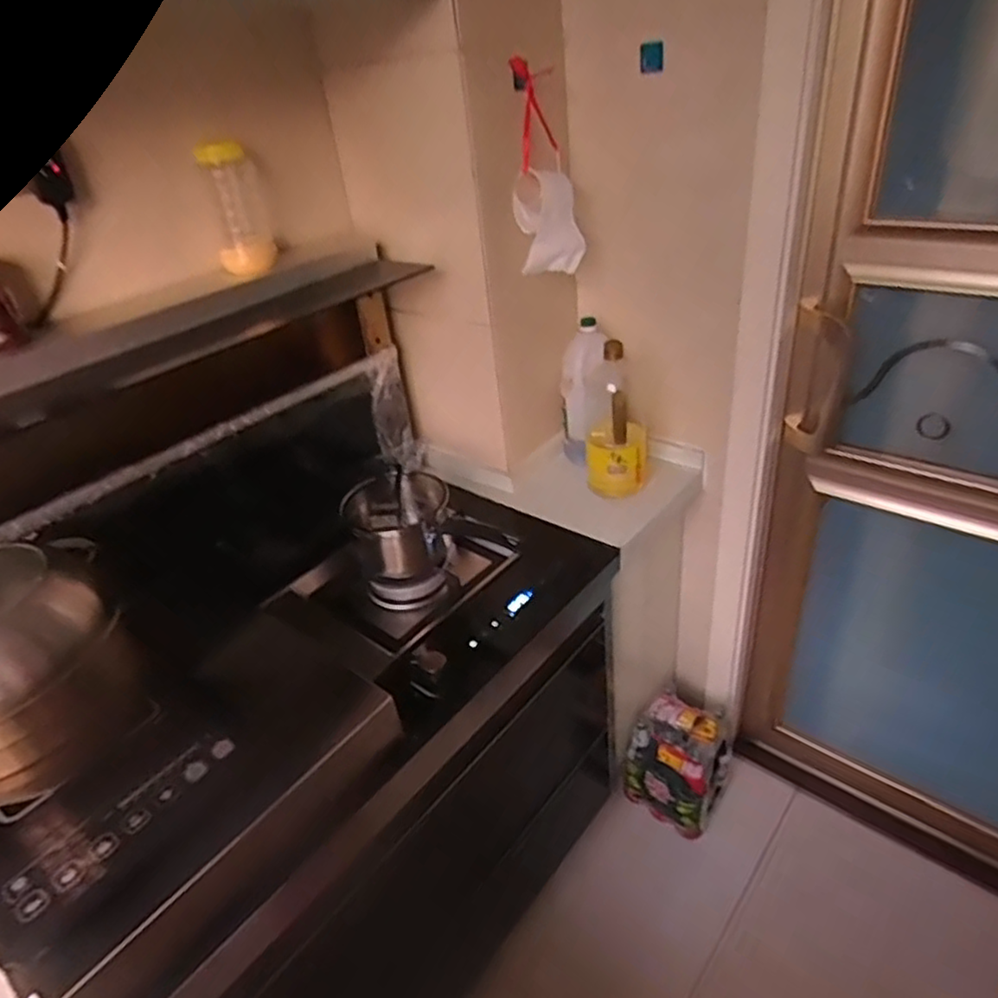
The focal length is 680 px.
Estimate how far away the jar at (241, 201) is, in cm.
102.8
